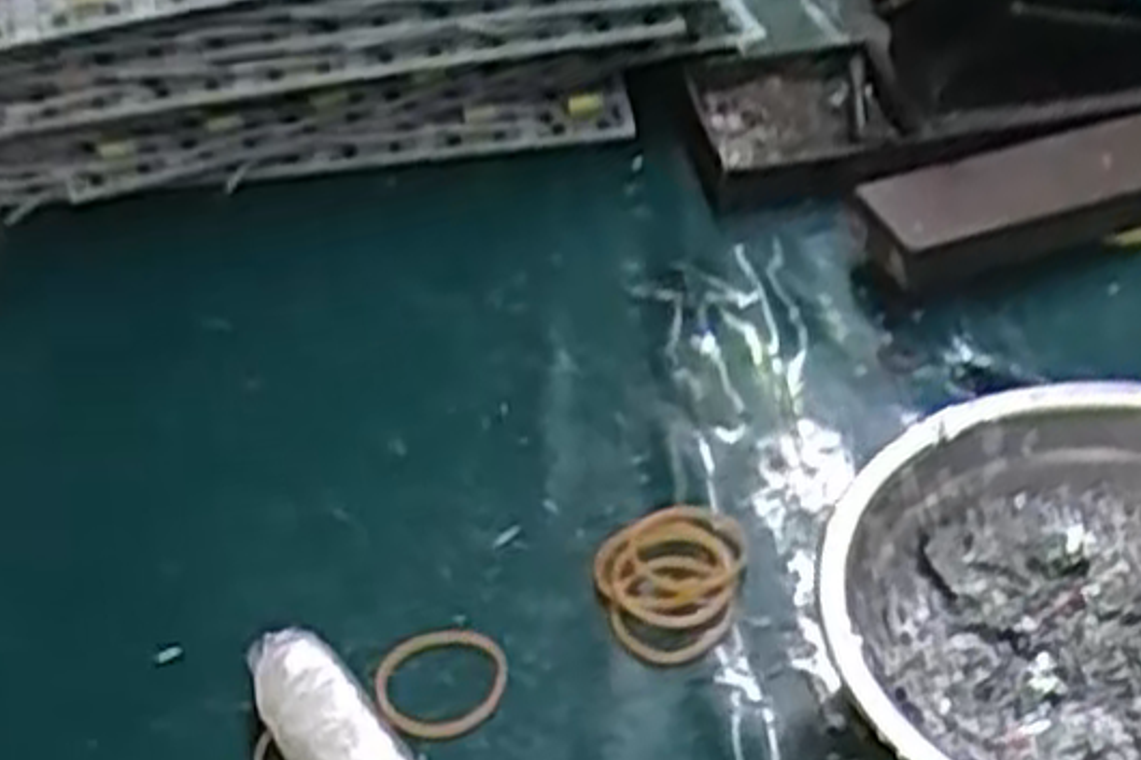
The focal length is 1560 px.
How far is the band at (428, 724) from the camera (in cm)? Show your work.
Opposite edges: (372, 684), (507, 684)
Actual size ≈ 3.1 cm
Size in the image = 507 − 372 = 135 px
Distance from the camera = focal length × actual size / size in the image = 1560 × 3.1 / 135 = 35.8 cm
